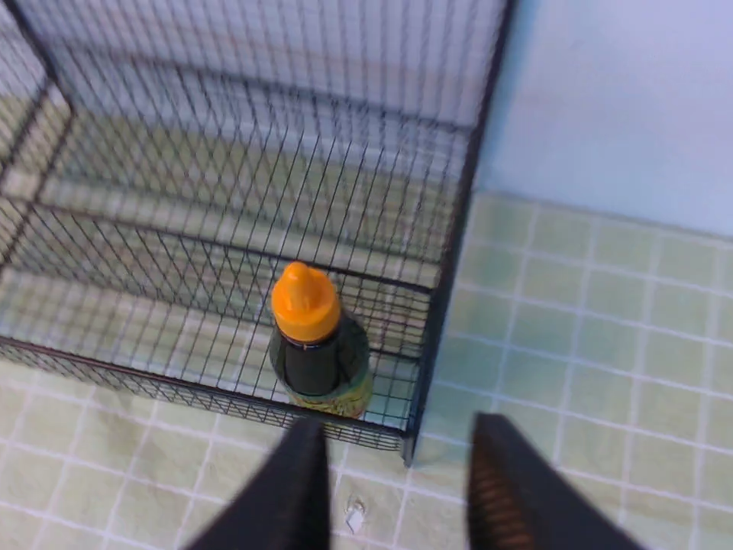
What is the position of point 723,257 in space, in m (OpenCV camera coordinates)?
(0.283, -0.014, 0.549)

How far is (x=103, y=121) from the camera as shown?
63.6 cm

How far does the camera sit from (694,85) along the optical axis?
0.414 meters

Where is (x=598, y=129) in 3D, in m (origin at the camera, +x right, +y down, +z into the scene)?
(0.160, -0.100, 0.479)

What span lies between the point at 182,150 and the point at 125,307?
0.152 metres

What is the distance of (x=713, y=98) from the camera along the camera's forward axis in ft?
1.378

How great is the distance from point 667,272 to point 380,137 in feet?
0.830

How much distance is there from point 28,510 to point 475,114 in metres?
0.431

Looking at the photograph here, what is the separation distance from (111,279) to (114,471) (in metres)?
0.156

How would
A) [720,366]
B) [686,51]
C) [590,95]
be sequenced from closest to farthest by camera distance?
[686,51], [590,95], [720,366]

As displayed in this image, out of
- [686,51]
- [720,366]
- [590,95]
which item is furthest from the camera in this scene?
[720,366]

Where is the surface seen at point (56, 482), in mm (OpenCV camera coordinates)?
(-224, 150, 505)

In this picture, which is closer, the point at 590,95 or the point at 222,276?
the point at 590,95

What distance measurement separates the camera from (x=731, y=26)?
1.198ft

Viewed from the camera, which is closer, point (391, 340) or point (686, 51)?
point (686, 51)

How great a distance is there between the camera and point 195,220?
0.588m

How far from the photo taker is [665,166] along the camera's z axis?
497 millimetres

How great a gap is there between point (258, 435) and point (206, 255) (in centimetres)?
15.8

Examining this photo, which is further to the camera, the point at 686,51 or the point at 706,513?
the point at 706,513

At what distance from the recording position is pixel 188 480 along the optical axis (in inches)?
19.71

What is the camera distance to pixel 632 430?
499 millimetres

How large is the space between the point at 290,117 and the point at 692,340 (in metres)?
0.366

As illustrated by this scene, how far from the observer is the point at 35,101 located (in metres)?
0.598
